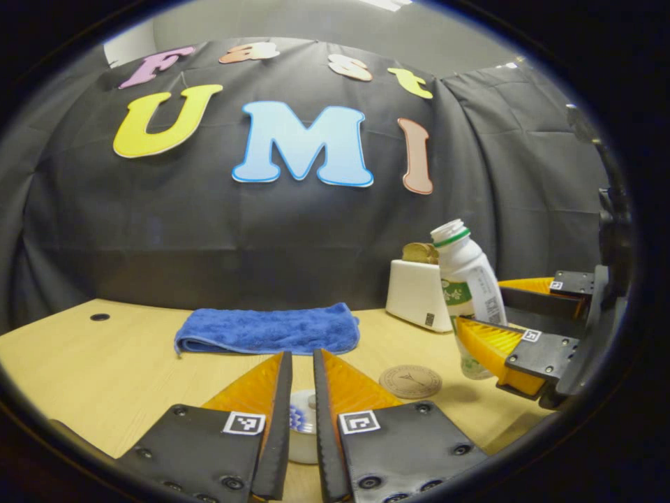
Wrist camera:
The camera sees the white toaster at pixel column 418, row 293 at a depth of 19.9 in.
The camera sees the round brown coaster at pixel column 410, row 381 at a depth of 9.9 in.
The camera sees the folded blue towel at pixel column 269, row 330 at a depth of 15.0 in.
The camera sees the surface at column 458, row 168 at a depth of 28.6 in.
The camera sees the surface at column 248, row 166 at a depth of 20.8 in.
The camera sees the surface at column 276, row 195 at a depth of 21.7 in.
